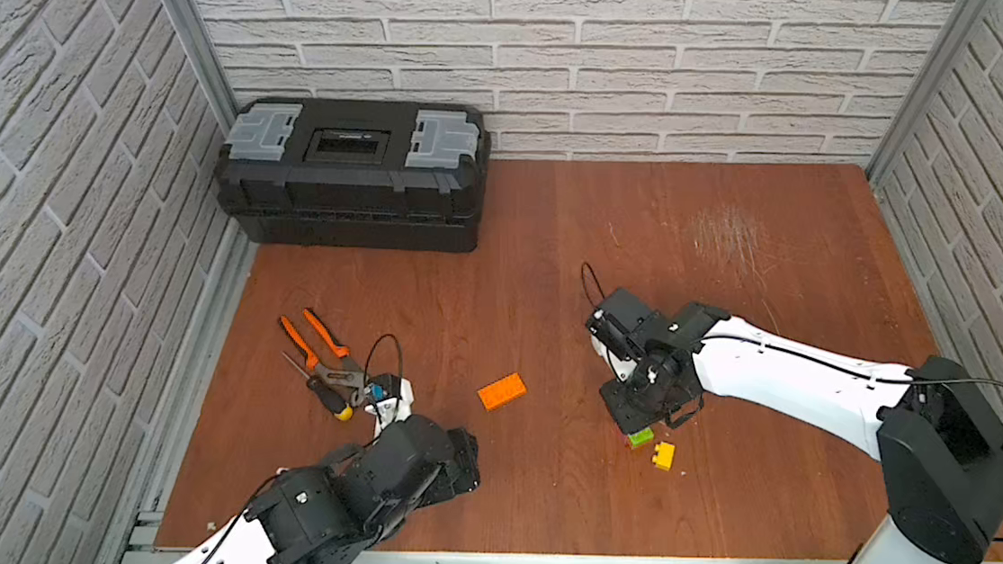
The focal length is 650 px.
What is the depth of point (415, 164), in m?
0.992
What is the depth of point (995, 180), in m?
0.951
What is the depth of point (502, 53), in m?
1.080
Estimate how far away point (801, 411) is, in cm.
54.9
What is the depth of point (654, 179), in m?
1.228
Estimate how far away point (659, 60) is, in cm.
109.0
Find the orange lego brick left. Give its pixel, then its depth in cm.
(510, 387), 94.7 cm
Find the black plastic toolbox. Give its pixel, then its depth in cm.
(358, 173), 98.4 cm
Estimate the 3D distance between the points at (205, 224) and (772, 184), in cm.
101.3
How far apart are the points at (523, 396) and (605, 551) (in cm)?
23.6
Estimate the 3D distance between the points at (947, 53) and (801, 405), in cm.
78.2
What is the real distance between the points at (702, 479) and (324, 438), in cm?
52.4
